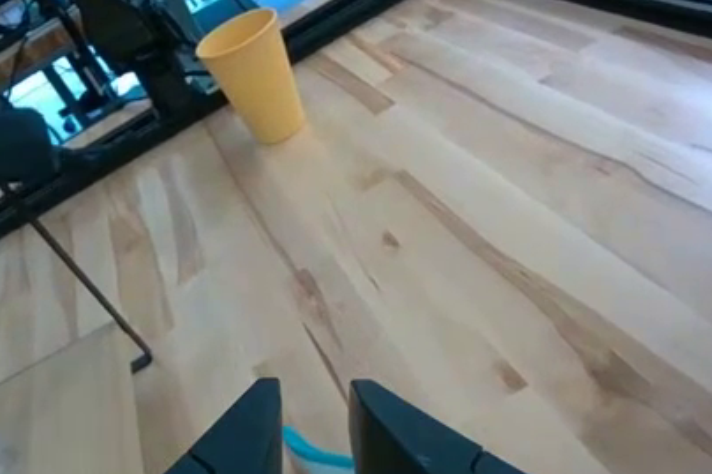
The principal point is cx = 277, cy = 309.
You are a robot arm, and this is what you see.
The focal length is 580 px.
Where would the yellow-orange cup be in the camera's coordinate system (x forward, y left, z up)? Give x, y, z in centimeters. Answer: (51.2, 2.7, 22.5)
